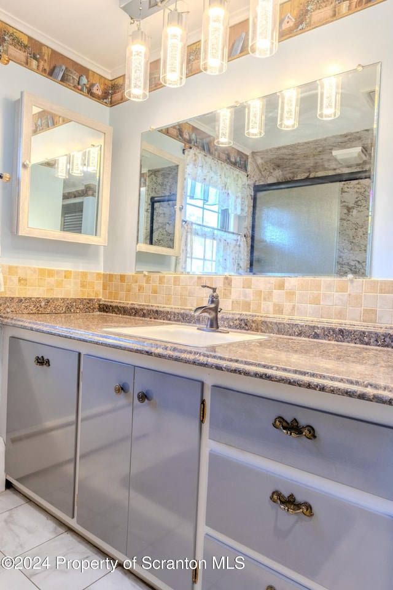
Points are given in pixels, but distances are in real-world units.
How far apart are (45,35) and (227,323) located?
1.79 meters

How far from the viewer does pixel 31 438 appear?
65.0 inches

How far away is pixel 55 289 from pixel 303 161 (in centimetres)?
146

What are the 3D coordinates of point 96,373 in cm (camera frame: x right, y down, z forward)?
(-37, 29, 138)

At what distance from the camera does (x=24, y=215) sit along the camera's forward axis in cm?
187

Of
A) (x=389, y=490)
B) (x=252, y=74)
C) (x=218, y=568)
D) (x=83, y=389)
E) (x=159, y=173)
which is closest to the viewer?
(x=389, y=490)

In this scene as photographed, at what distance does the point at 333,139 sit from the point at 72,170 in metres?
1.35

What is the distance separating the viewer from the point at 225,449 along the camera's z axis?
1020mm

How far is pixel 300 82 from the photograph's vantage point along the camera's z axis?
160 centimetres

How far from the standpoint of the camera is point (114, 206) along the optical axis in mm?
2320

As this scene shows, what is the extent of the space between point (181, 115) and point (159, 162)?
0.27 m

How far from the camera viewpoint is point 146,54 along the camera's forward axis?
152cm

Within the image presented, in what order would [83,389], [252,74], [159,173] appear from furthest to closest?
[159,173] > [252,74] > [83,389]

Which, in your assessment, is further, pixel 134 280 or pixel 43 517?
pixel 134 280

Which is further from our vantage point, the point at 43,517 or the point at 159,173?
the point at 159,173

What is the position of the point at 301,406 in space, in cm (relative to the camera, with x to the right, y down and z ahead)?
(25, 26, 88)

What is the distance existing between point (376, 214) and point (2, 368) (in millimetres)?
1800

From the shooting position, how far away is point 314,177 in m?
1.53

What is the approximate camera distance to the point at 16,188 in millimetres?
1872

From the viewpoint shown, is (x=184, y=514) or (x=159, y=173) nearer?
(x=184, y=514)

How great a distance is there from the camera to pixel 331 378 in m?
0.81

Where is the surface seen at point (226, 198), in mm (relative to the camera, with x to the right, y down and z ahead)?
(144, -459, 1799)

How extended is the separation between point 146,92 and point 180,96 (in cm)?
49
